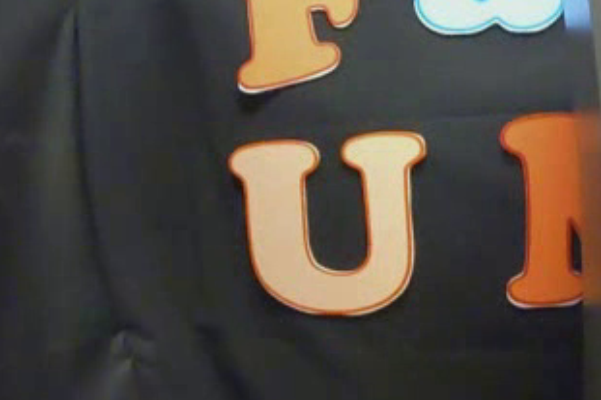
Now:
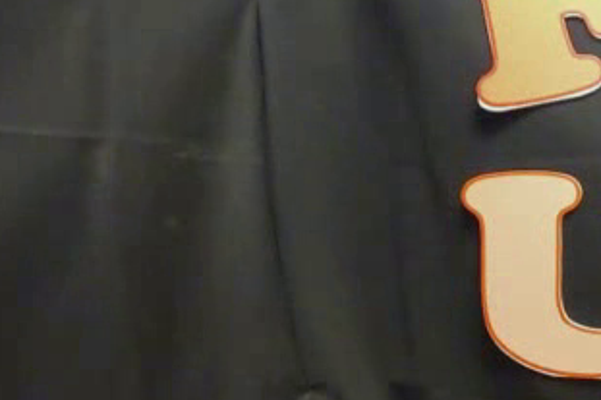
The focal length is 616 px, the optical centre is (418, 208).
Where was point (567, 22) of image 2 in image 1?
[312, 15]
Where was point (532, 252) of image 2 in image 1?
[283, 208]
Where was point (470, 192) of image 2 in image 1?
[235, 160]
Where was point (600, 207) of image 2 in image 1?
[333, 169]
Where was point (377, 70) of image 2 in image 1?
[169, 62]
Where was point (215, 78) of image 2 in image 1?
[35, 77]
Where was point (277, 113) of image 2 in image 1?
[90, 102]
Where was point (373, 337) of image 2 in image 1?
[171, 284]
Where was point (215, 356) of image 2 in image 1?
[37, 299]
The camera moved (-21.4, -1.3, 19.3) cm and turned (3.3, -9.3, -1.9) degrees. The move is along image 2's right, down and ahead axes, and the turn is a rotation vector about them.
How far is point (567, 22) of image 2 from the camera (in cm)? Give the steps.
Match in image 1: (312, 15)
Lens distortion: too large to triangulate
Depth by eye ≈ 82.7 cm
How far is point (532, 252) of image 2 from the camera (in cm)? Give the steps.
Match in image 1: (283, 208)
Lens distortion: too large to triangulate
Depth by eye ≈ 83.3 cm
